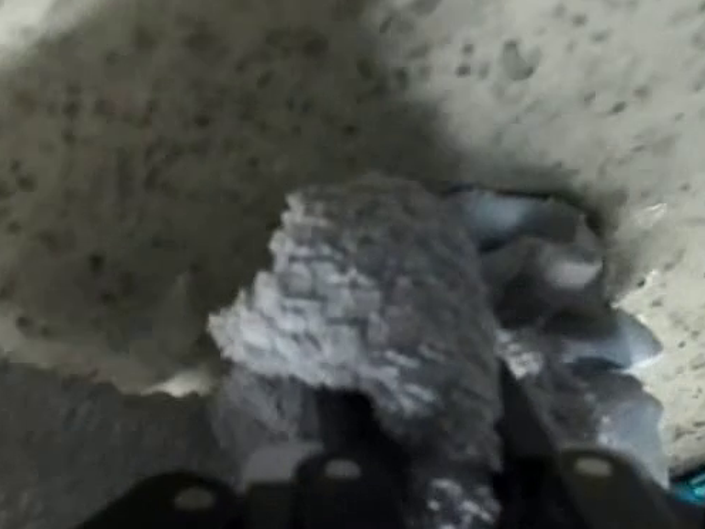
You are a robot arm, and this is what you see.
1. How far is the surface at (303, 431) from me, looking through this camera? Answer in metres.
0.151 metres
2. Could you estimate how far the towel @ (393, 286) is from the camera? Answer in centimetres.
15.1 centimetres
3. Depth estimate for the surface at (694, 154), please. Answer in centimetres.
21.4 centimetres
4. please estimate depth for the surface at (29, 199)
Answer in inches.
6.9 inches
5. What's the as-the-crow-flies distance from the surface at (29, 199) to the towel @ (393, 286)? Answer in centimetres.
6.8 centimetres
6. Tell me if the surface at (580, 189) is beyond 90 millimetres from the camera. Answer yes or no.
yes
